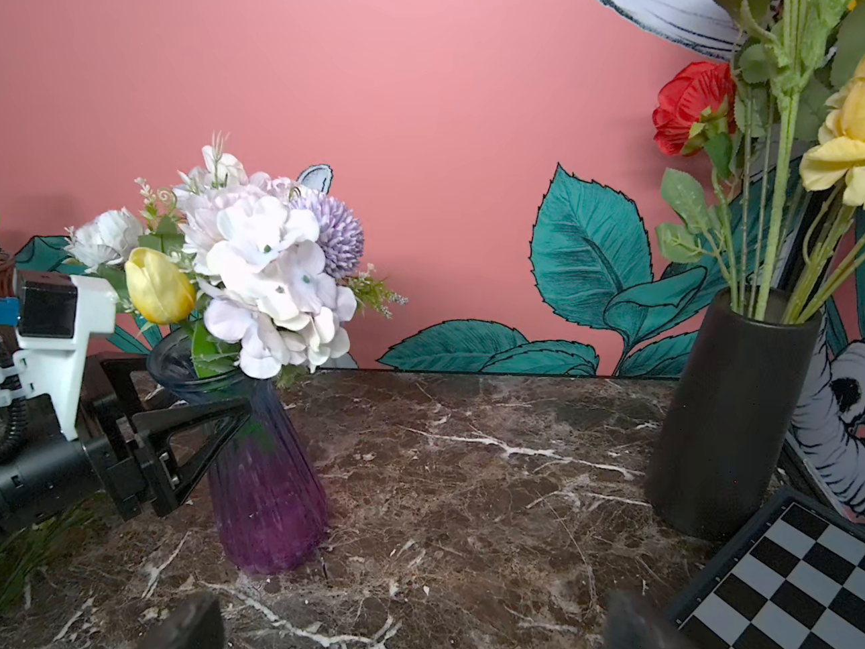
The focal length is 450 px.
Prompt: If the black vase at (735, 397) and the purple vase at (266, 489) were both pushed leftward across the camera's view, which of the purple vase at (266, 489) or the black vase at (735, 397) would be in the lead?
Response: the purple vase

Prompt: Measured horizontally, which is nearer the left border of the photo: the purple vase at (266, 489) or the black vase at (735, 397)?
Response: the purple vase

